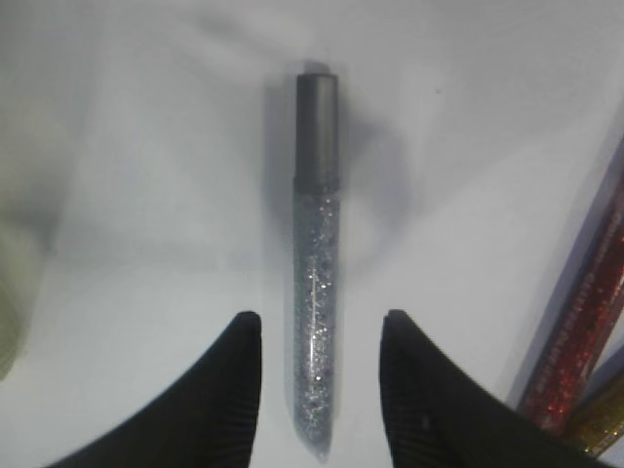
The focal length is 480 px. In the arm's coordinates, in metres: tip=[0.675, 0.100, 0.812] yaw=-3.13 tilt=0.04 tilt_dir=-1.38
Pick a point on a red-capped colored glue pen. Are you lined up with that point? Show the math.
Red-capped colored glue pen: pixel (595, 302)
Going straight down, the gripper lands at: (322, 292)
Error right in the image ~ 0.086 m
Error up in the image ~ -0.002 m
Image right, in the arm's axes = (cos(yaw), sin(yaw)) = (cos(-3.13), sin(-3.13)) = (-1.000, -0.012)
Image up, in the arm's axes = (-sin(yaw), cos(yaw)) = (0.012, -1.000)
Move = error right * image right + error up * image up = 0.086 * (-1.000, -0.012) + (-0.002) * (0.012, -1.000) = (-0.086, 0.001) m
Target = tip + move = (0.675, 0.100) + (-0.086, 0.001) = (0.589, 0.101) m
Distance to move = sqrt((-0.086)**2 + 0.001**2) = 0.086 m
Lined up (within 0.02 m)? 0.086 >= 0.02, so no
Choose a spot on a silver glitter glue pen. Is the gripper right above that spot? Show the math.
Silver glitter glue pen: pixel (317, 166)
Going straight down, the gripper lands at: (322, 292)
Error right in the image ~ -0.002 m
Error up in the image ~ 0.042 m
Image right, in the arm's axes = (cos(yaw), sin(yaw)) = (cos(-3.13), sin(-3.13)) = (-1.000, -0.012)
Image up, in the arm's axes = (-sin(yaw), cos(yaw)) = (0.012, -1.000)
Move = error right * image right + error up * image up = -0.002 * (-1.000, -0.012) + 0.042 * (0.012, -1.000) = (0.003, -0.042) m
Target = tip + move = (0.675, 0.100) + (0.003, -0.042) = (0.678, 0.058) m
Distance to move = sqrt(0.003**2 + (-0.042)**2) = 0.042 m
Lined up (within 0.02 m)? 0.042 >= 0.02, so no
